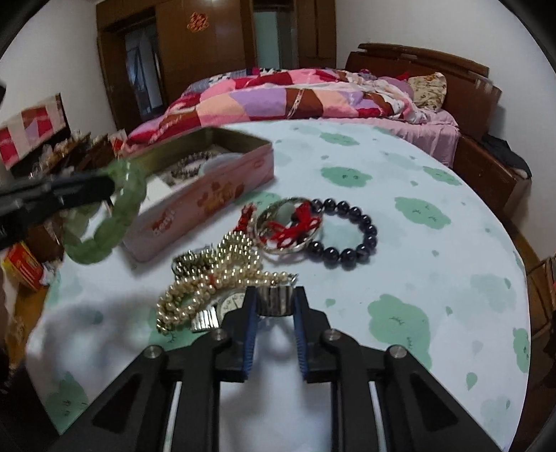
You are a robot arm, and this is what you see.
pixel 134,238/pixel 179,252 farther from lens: pixel 179,252
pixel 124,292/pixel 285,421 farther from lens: pixel 124,292
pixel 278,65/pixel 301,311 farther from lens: pixel 278,65
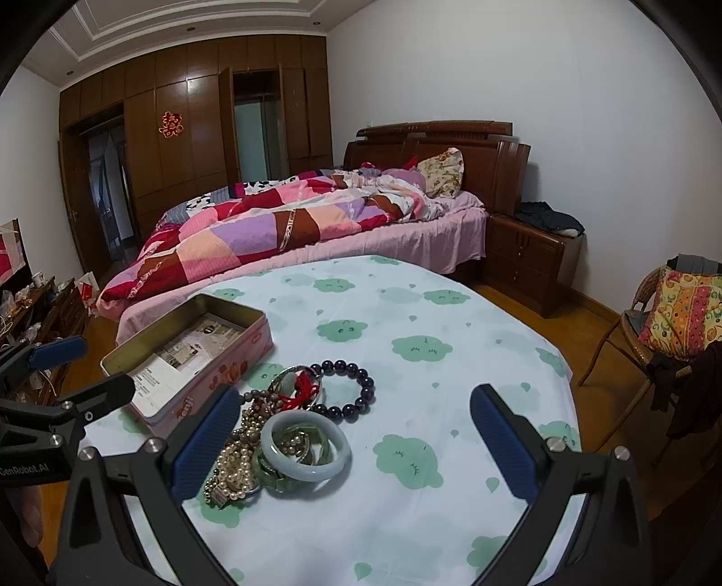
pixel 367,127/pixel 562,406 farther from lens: pixel 367,127
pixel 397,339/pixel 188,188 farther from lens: pixel 188,188
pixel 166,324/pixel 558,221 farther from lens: pixel 558,221
